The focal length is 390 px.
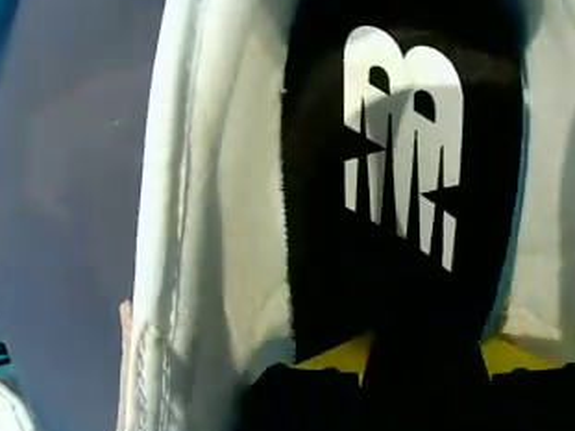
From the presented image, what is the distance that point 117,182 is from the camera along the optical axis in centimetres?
18.1

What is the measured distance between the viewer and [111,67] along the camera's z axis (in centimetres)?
18.1

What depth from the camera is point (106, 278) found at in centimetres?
19.1

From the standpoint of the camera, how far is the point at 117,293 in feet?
0.618

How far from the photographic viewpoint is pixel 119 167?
18.0cm

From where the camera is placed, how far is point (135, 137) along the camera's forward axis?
0.174m

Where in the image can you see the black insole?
(400, 141)

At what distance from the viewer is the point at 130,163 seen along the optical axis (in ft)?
0.578
